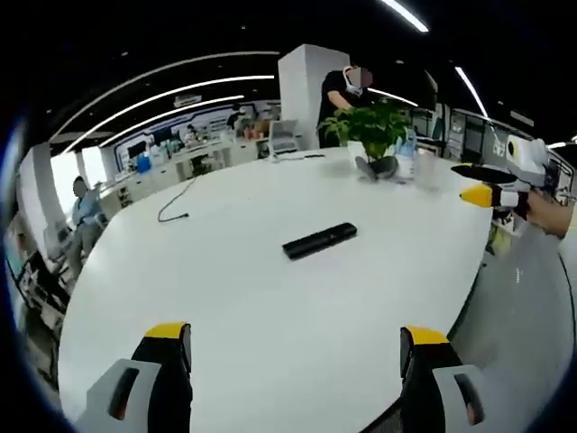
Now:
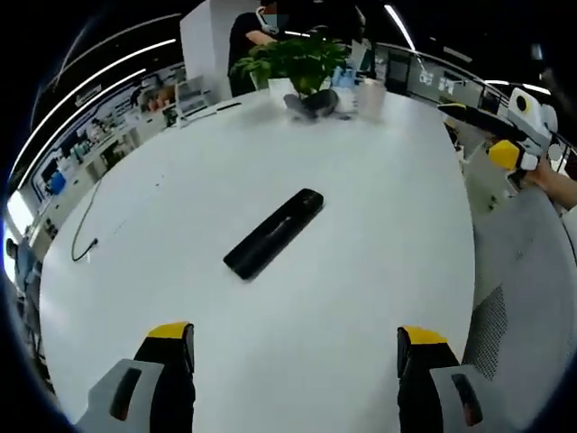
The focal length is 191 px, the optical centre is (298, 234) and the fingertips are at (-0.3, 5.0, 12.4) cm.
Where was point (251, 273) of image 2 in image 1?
[298, 256]
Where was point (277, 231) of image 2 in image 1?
[322, 240]
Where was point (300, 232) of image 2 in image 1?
[337, 245]
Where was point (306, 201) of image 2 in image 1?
[348, 230]
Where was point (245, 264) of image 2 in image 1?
[295, 252]
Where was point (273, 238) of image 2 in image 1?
[318, 242]
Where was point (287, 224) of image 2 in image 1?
[330, 238]
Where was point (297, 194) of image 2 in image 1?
[342, 224]
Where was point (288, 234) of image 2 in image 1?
[329, 243]
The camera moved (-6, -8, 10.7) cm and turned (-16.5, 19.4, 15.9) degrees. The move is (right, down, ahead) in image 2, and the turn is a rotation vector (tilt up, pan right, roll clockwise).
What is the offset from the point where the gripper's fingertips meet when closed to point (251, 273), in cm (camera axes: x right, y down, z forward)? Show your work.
In image 1: (298, 256)
Lens distortion: small
Without the rotation = (298, 256) rotated by (16.5, -19.4, -15.9) degrees = (229, 209)
Disparity in y = 209 - 273 = -64 px
Pixels from centre = 209 - 234 = -25 px
Depth = (focal length * move down - pixels from centre * move ahead) / disparity = (191 * (-8) - (-25) * 10.7) / (-64) = (-1528 - (-267.5)) / (-64) = -1260.5 / (-64) = 19.7 cm
Right of the camera ≈ -5.0 cm
Down from the camera ≈ 4.2 cm
Offset = (right, down, depth) - fingertips = (-5.0, 4.2, 19.7) - (-0.3, 5.0, 12.4) = (-4.7, -0.8, 7.3) cm
Between the fingers? no
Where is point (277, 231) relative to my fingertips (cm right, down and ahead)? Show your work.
In image 1: (322, 240)
Lens distortion: small
Without the rotation = (322, 240) rotated by (16.5, -19.4, -15.9) degrees = (249, 186)
Disparity in y = 186 - 231 = -45 px
Pixels from centre = 186 - 234 = -48 px
Depth = (focal length * move down - pixels from centre * move ahead) / disparity = (191 * (-8) - (-48) * 10.7) / (-45) = (-1528 - (-513.6)) / (-45) = -1014.4 / (-45) = 22.5 cm
Right of the camera = (x - centre x) * depth / focal length = (277 - 298) * 22.5 / 191 = -2.5 cm
Down from the camera = (y - centre y) * depth / focal length = (231 - 234) * 22.5 / 191 = -0.4 cm
Offset = (right, down, depth) - fingertips = (-2.5, -0.4, 22.5) - (-0.3, 5.0, 12.4) = (-2.2, -5.4, 10.1) cm
Between the fingers? no
